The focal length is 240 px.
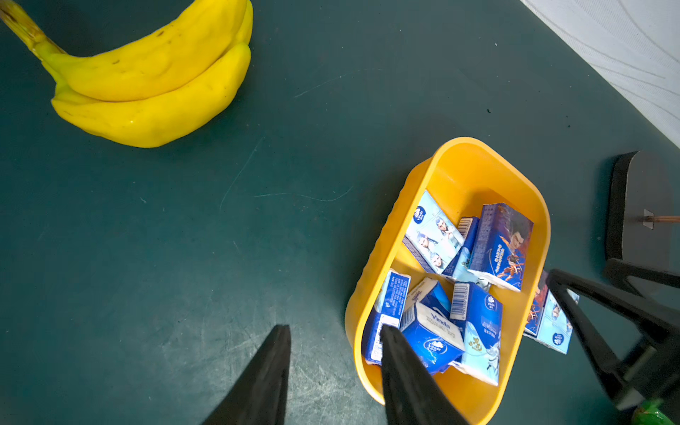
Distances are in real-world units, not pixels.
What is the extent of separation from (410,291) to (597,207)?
0.35 m

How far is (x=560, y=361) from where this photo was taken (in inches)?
12.72

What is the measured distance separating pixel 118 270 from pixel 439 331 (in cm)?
28.5

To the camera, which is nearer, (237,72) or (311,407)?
(237,72)

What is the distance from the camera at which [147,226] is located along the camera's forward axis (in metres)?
0.21

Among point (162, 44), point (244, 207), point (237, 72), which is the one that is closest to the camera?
point (162, 44)

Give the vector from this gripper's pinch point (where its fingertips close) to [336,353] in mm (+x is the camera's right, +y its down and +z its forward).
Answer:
(0, 92, 154)

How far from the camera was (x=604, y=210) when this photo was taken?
14.76 inches

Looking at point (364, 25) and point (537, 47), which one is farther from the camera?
point (537, 47)

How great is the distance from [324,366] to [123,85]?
28.1 centimetres

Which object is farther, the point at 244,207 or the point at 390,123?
the point at 390,123

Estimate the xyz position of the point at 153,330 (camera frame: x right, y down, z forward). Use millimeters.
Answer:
(-160, 101, 208)

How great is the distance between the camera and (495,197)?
28.4 cm

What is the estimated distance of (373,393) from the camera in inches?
7.36

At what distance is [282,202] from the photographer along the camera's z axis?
244 millimetres

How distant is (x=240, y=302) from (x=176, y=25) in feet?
0.71

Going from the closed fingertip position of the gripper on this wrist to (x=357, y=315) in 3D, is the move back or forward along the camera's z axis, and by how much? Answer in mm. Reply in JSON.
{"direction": "forward", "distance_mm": 105}

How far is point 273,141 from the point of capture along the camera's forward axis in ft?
0.81

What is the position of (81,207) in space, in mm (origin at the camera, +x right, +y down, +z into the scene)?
(-217, 0, 201)

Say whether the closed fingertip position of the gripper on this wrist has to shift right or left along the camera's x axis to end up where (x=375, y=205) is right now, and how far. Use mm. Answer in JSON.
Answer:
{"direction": "right", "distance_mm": 44}

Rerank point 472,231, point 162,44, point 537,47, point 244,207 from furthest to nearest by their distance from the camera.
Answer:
1. point 537,47
2. point 472,231
3. point 244,207
4. point 162,44

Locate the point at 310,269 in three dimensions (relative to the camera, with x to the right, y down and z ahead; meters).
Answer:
(-0.027, 0.060, 0.247)

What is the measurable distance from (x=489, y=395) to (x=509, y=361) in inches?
1.46

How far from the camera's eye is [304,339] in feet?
0.79

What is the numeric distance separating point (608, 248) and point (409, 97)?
0.39 m

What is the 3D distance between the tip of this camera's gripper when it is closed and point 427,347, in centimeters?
15.8

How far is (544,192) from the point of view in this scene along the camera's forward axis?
0.34 metres
